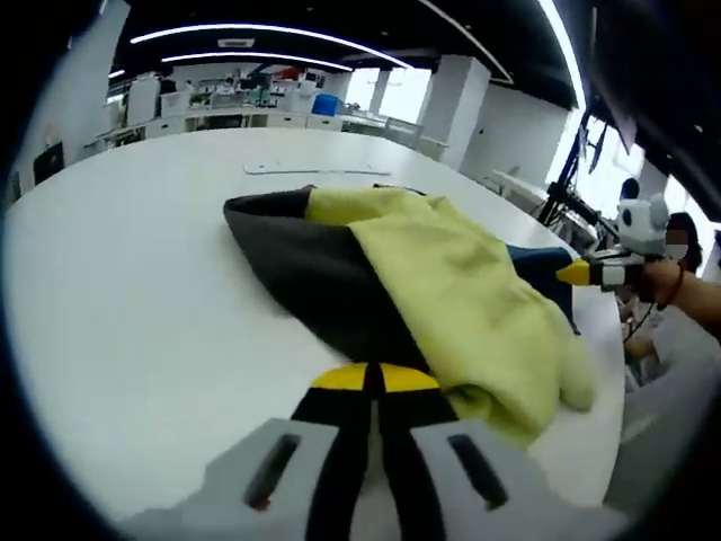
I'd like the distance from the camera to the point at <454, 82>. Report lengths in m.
3.157 m

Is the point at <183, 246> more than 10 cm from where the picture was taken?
yes

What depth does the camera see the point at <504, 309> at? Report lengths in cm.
12.4 cm

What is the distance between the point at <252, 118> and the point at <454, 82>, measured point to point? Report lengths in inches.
136.9 in

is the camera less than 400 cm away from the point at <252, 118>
yes

